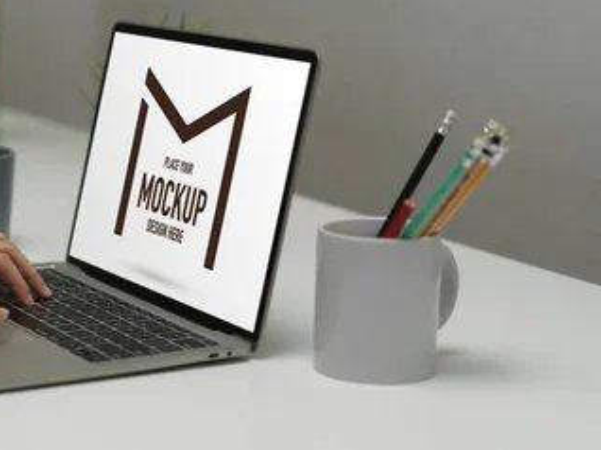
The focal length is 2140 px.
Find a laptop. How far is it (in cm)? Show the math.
Pixel: (155, 220)
Edges: (34, 386), (284, 50)
Span in pixels = sqrt((284 - 34)^2 + (386 - 50)^2) = 419 px
Real span: about 30.1 cm
Depth = focal length * real span / span in pixels = 2140 * 30.1 / 419 = 153.7 cm
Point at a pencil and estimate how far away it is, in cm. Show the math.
Pixel: (420, 169)
Edges: (380, 235), (454, 112)
Span in pixels = sqrt((454 - 380)^2 + (235 - 112)^2) = 144 px
Real span: about 9.6 cm
Depth = focal length * real span / span in pixels = 2140 * 9.6 / 144 = 142.7 cm
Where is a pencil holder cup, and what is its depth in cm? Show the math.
Pixel: (380, 303)
Edges: (375, 382), (382, 220)
Span in pixels = sqrt((382 - 375)^2 + (382 - 220)^2) = 162 px
Real span: about 10.9 cm
Depth = focal length * real span / span in pixels = 2140 * 10.9 / 162 = 144.0 cm
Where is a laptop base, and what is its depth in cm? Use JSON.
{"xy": [42, 356], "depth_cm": 146.0}
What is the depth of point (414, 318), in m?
1.433
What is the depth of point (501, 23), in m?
2.239
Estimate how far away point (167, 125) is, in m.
1.601
